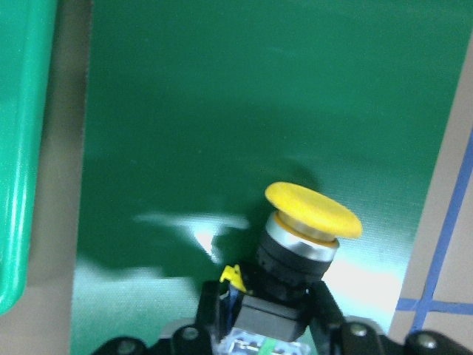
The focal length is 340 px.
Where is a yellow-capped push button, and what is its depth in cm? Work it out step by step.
Position in the image: (307, 211)
Edge pixels: (265, 190), (358, 237)
Size in pixels = sqrt((358 - 265)^2 + (237 - 190)^2) = 104 px
Physical size: about 4.0 cm
Distance = focal length * physical size / size in pixels = 340 * 4.0 / 104 = 13.1 cm
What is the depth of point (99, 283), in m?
0.148
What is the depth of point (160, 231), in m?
0.147
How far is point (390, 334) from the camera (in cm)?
26.4
